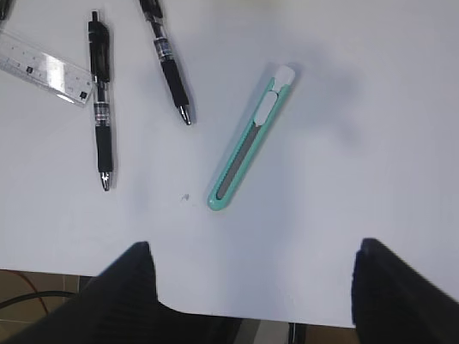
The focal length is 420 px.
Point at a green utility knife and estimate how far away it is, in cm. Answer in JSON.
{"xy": [277, 90], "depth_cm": 32.6}
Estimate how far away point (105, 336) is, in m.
0.08
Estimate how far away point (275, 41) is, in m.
0.34
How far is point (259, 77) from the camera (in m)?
0.34
